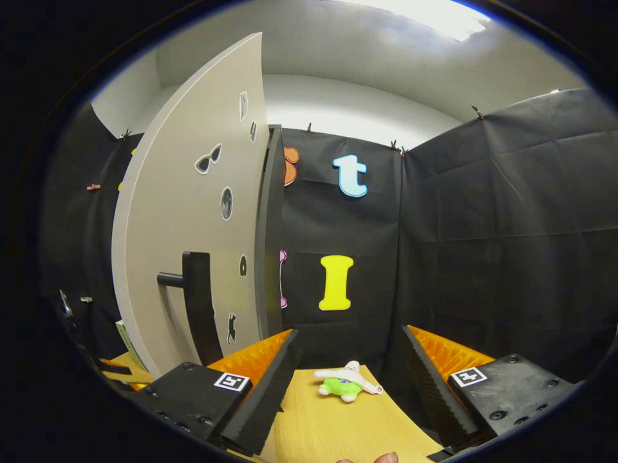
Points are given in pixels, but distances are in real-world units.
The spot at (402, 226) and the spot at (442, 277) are 406 millimeters apart.
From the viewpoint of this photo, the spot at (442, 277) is 715 millimeters away.
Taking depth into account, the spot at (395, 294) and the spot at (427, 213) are 528 millimeters apart.
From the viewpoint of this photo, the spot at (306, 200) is 972 millimeters away.
